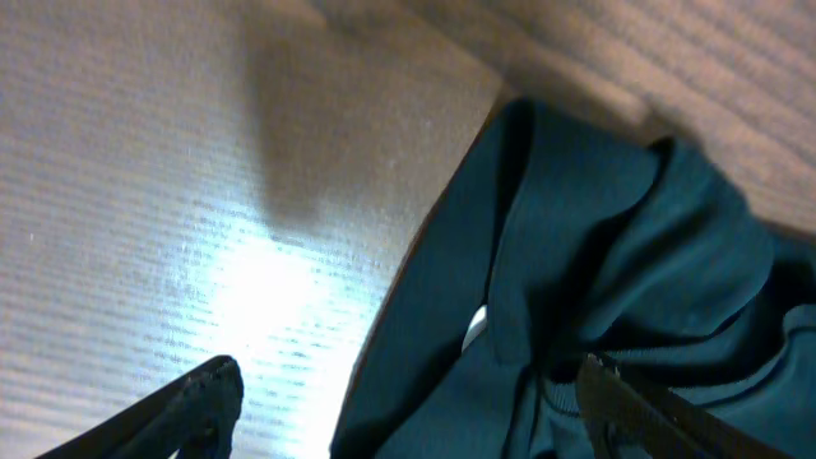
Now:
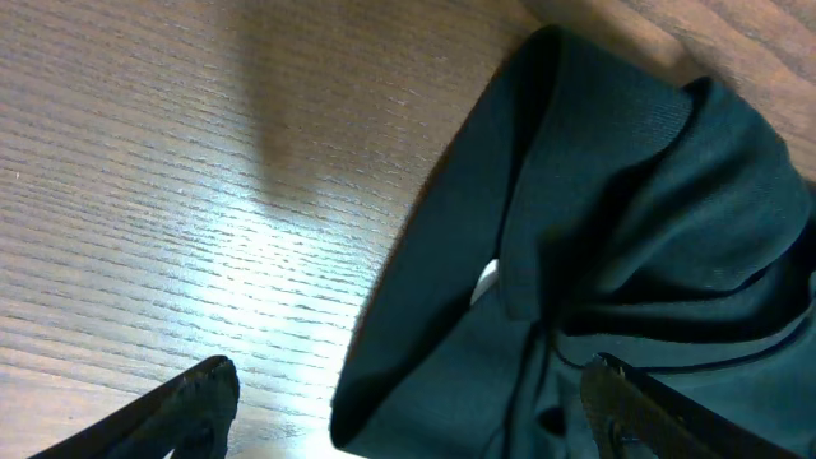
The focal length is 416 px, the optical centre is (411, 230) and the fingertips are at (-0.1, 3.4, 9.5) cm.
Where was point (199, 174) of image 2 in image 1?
[201, 231]
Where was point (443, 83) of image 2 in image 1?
[428, 145]
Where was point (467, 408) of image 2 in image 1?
[463, 451]
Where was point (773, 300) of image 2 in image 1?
[747, 342]
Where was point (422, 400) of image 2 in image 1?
[419, 445]
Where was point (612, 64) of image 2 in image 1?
[582, 130]
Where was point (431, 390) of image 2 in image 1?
[427, 435]
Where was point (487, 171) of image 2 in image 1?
[472, 225]
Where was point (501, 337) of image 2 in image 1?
[492, 381]
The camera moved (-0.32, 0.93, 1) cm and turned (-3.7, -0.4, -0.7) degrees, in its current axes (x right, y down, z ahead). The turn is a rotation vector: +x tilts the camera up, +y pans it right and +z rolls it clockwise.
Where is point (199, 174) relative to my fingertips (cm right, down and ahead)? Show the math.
Same point in image 1: (201, 231)
Lens distortion: small
Without the rotation = (201, 231) rotated by (3.7, 0.4, 0.7) degrees = (204, 202)
Shift in y = 202 − 174 = 28 px
Pixels from centre = 202 − 230 = -28 px
Depth = (focal length × move down − pixels from centre × move ahead) / shift = (416 × 0.93 − (-28) × 1) / 28 = (386.88 − (-28)) / 28 = 414.88 / 28 = 14.8 cm
Right of the camera = (x − centre x) × depth / focal length = (199 − 411) × 14.8 / 416 = -7.5 cm
Down from the camera = (y − centre y) × depth / focal length = (174 − 230) × 14.8 / 416 = -2.0 cm
From the fingertips = (right, down, depth) − fingertips = (-7.5, -2.0, 14.8) − (-0.1, 3.4, 9.5) = (-7.4, -5.4, 5.3) cm
Would the fingertips close on that exact spot? no
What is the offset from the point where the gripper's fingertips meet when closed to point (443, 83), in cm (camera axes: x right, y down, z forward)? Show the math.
Same point in image 1: (428, 145)
Lens distortion: small
Without the rotation = (428, 145) rotated by (3.7, 0.4, 0.7) degrees = (432, 117)
Shift in y = 117 − 83 = 34 px
Pixels from centre = 117 − 230 = -113 px
Depth = (focal length × move down − pixels from centre × move ahead) / shift = (416 × 0.93 − (-113) × 1) / 34 = (386.88 − (-113)) / 34 = 499.88 / 34 = 14.7 cm
Right of the camera = (x − centre x) × depth / focal length = (443 − 411) × 14.7 / 416 = 1.1 cm
Down from the camera = (y − centre y) × depth / focal length = (83 − 230) × 14.7 / 416 = -5.2 cm
From the fingertips = (right, down, depth) − fingertips = (1.1, -5.2, 14.7) − (-0.1, 3.4, 9.5) = (1.2, -8.6, 5.2) cm
Would the fingertips close on that exact spot? no
